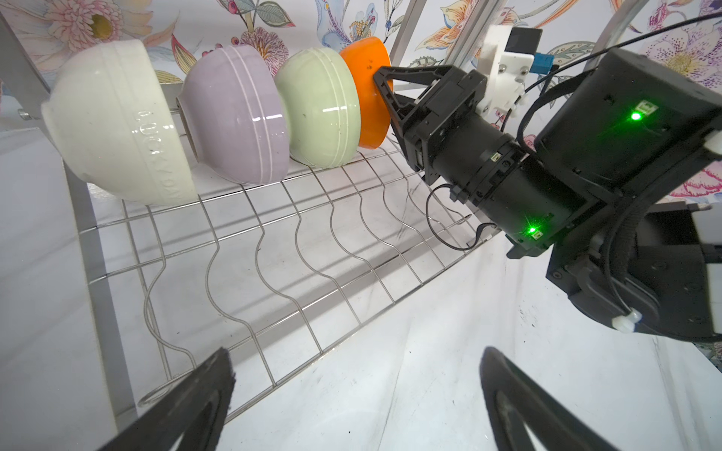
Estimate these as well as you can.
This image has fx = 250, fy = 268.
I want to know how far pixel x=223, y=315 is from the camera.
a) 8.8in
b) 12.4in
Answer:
a
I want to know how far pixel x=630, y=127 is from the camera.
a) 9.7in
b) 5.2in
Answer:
b
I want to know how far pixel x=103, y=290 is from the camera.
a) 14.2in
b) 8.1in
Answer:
b
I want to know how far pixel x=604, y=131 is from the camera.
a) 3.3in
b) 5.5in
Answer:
b
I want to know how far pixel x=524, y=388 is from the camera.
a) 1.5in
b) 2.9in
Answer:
b
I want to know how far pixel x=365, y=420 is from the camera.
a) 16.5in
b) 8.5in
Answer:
b
